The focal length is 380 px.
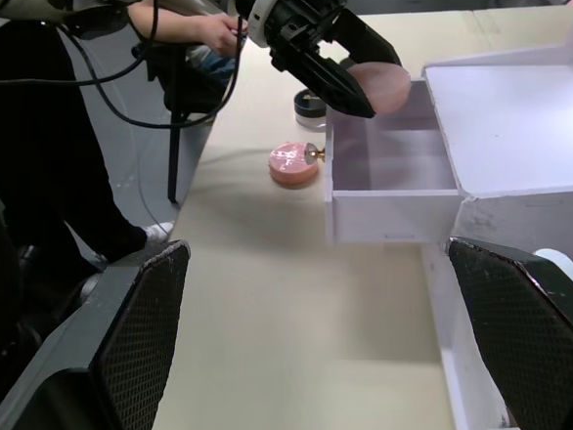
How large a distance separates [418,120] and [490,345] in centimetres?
29.6

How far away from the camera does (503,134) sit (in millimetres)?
257

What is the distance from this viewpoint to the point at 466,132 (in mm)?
263

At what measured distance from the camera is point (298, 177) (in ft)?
1.351

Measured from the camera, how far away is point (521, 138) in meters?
0.252

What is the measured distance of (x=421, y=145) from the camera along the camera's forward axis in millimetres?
327

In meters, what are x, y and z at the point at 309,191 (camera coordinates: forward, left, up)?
(0.413, -0.024, 0.026)

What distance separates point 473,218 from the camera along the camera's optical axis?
233 mm

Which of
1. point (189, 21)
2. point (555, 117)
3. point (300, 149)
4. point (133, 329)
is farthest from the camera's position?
point (189, 21)

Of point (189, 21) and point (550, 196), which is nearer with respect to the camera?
point (550, 196)

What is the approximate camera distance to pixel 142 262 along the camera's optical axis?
3.09 inches

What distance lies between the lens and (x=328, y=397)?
272mm

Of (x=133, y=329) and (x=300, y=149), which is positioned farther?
(x=300, y=149)

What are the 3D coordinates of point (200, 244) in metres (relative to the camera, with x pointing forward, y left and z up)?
(0.378, 0.084, -0.029)

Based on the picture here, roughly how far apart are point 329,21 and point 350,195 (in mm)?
139

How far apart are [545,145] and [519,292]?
217 millimetres

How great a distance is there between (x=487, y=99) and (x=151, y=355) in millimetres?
300

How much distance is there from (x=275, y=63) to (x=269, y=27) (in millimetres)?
25

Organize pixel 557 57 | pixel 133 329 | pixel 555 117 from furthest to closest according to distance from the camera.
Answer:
1. pixel 557 57
2. pixel 555 117
3. pixel 133 329

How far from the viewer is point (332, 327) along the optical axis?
306mm

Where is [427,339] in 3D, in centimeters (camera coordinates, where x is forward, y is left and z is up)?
(29.2, -10.8, -9.5)

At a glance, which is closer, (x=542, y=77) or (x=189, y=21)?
(x=542, y=77)

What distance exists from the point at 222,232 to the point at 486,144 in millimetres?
246
